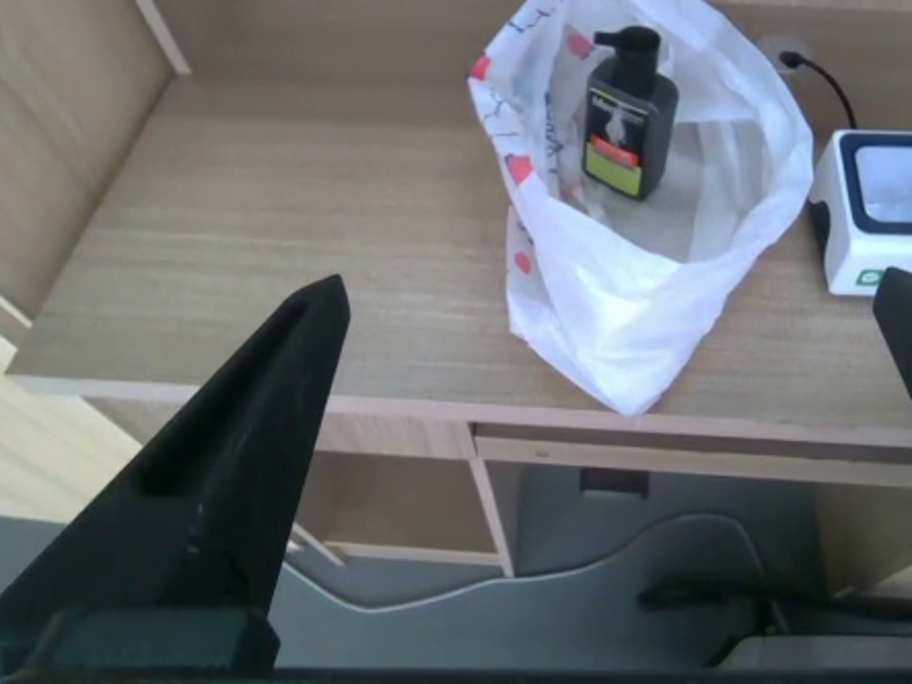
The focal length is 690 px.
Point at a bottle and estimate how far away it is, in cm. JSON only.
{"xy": [630, 93], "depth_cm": 47.7}
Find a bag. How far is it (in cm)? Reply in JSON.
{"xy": [630, 268], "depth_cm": 37.4}
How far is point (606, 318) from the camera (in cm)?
39.1
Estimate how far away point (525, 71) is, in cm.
53.8
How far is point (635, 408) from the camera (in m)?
0.432
